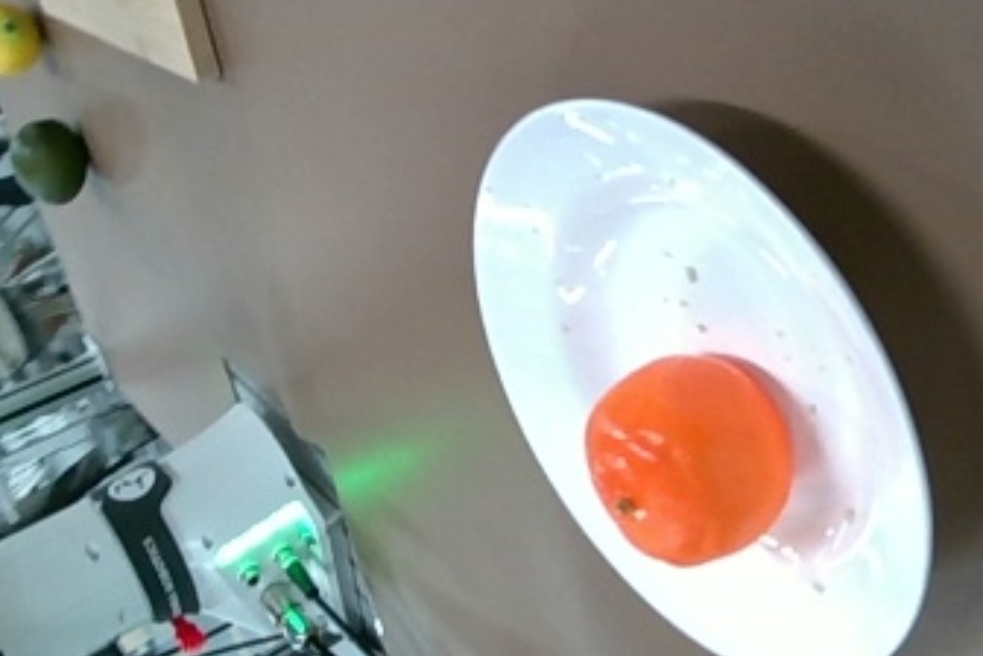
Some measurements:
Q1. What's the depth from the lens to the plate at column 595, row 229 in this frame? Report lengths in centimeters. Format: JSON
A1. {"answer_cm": 41.8}

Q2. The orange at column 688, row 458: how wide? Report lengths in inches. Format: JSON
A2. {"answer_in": 2.8}

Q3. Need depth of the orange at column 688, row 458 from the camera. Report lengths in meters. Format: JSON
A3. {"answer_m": 0.361}

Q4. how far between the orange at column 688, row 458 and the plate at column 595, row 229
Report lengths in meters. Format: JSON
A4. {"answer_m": 0.099}

